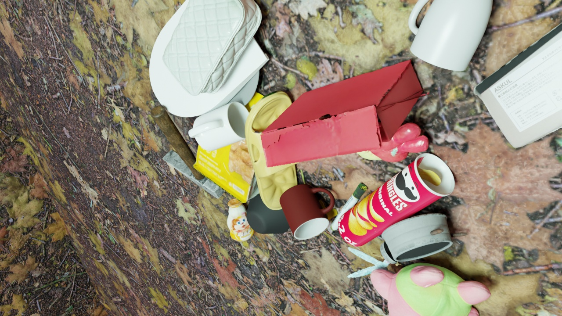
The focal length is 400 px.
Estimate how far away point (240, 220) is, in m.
0.973
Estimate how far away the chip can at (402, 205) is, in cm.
66.4
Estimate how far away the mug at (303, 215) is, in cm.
78.4
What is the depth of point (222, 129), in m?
0.731
